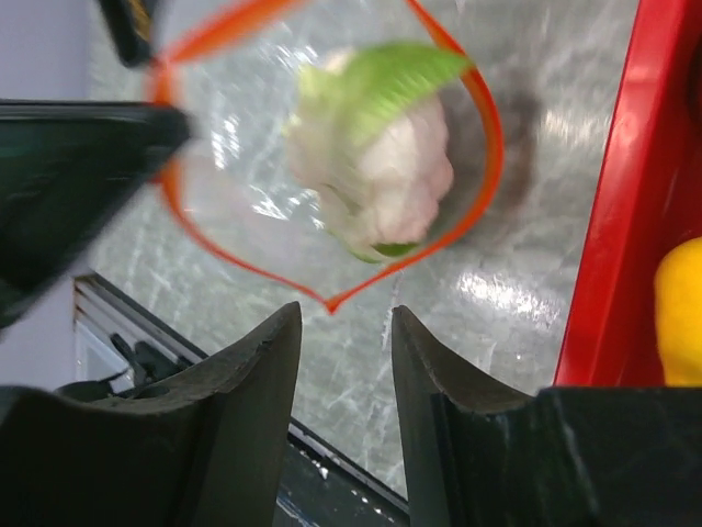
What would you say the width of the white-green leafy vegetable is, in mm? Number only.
83

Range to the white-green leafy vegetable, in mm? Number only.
190

